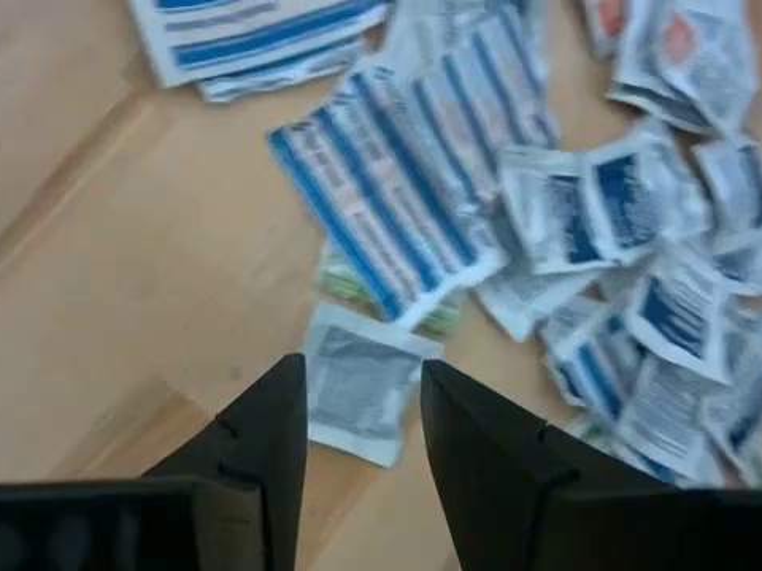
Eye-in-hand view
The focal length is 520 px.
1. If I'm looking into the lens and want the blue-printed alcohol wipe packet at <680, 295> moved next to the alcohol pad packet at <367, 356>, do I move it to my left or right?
Right
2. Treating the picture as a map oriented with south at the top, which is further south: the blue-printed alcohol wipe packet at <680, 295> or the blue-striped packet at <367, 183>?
The blue-striped packet
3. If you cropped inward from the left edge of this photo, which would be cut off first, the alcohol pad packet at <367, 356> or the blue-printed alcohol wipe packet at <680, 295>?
The alcohol pad packet
